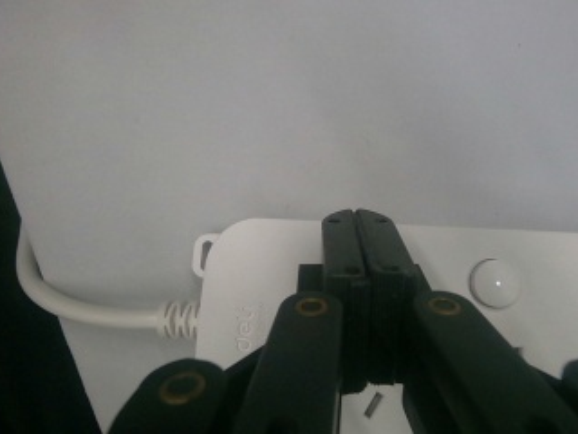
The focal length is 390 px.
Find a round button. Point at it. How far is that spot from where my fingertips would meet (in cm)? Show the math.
Where the fingertips would meet: at (342, 239), depth ≈ 11.2 cm
Round button: at (494, 279), depth ≈ 11.7 cm
Ahead = object depth - fingertip depth = 11.7 - 11.2 = 0.5 cm
Right of the fingertips ≈ 4.6 cm
Down from the fingertips ≈ 1.2 cm
Distance = √(ahead² + right² + down²) = √(0.5² + 4.6² + 1.2²) = 4.8 cm
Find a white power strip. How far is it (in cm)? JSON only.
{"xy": [566, 320], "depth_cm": 11.5}
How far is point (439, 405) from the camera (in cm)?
5.9
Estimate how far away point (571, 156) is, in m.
0.156
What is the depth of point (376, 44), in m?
0.167
